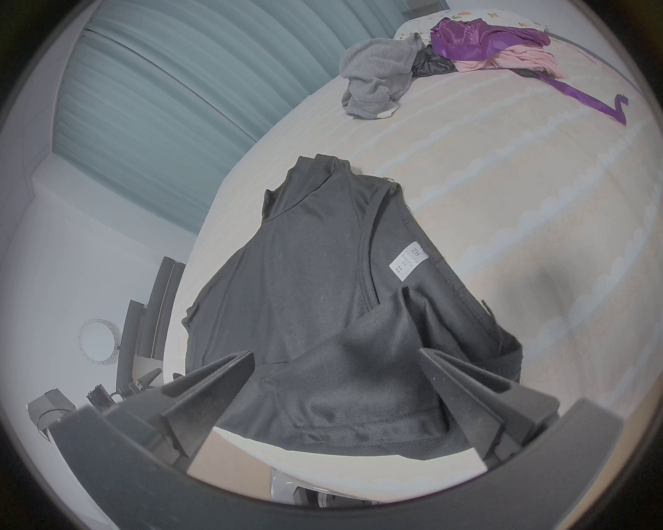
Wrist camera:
Operator: Can you see whether the spot at pixel (244, 347) or the spot at pixel (335, 265) is farther from the camera?
Robot: spot at pixel (244, 347)
Operator: I want to know how far the spot at pixel (304, 156) is from the spot at pixel (374, 405). Report lengths in mm. Leave out the unit.
Robot: 451
Operator: For the spot at pixel (436, 169) and the spot at pixel (468, 347), whose distance to the camera is larger?
Robot: spot at pixel (436, 169)
